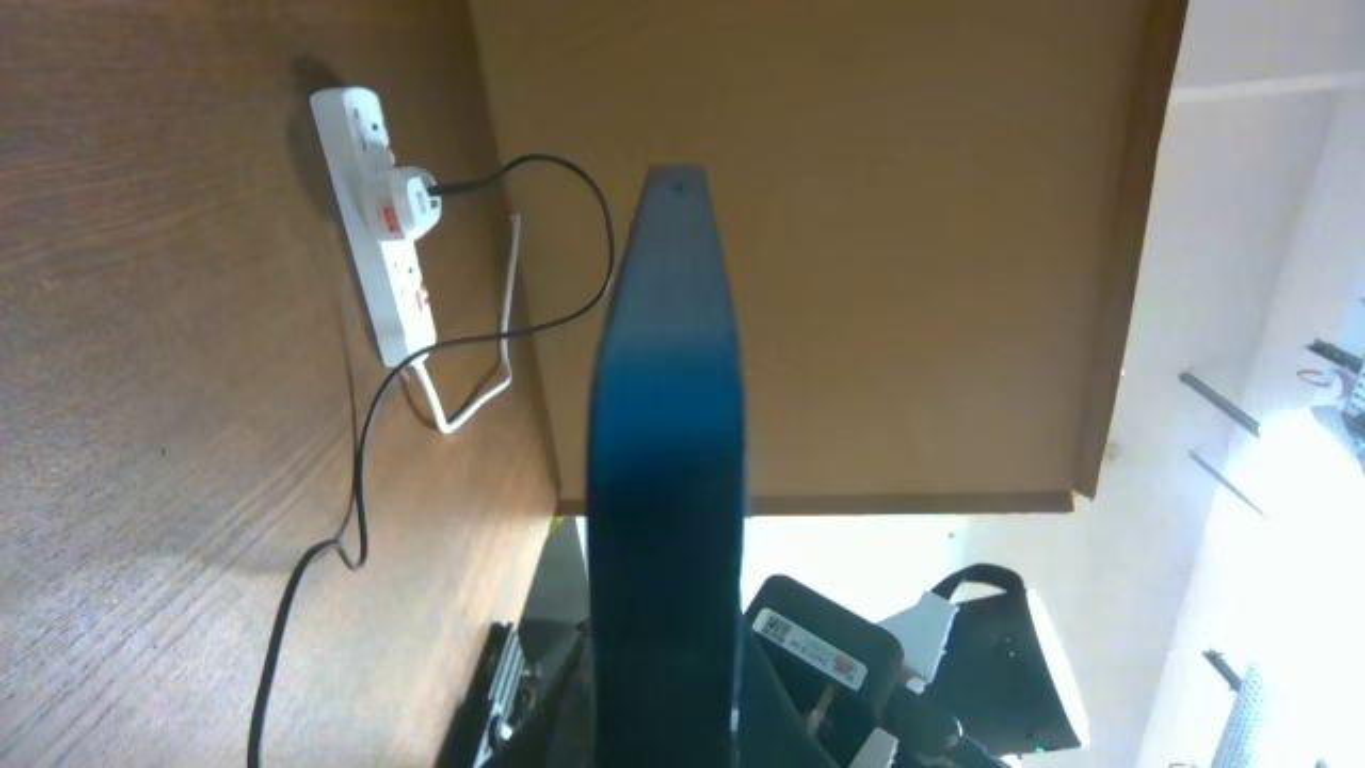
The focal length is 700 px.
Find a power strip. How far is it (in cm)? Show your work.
Position in the image: (348, 116)
Edges: (341, 89), (415, 349)
Apparent size = sqrt((415 - 341)^2 + (349 - 89)^2) = 270 px
Actual size: about 19.4 cm
Depth = focal length * actual size / apparent size = 700 * 19.4 / 270 = 50.3 cm
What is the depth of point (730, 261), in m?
0.886
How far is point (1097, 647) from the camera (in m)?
3.003
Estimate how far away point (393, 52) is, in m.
0.599
